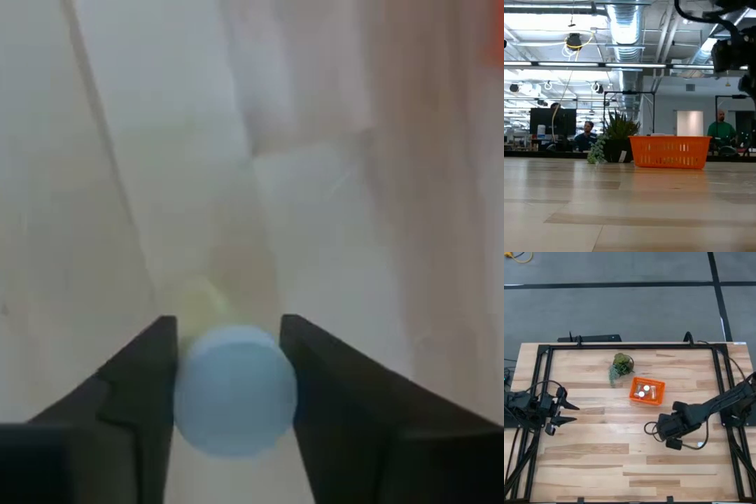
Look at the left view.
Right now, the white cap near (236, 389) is 21 millimetres from the gripper tips.
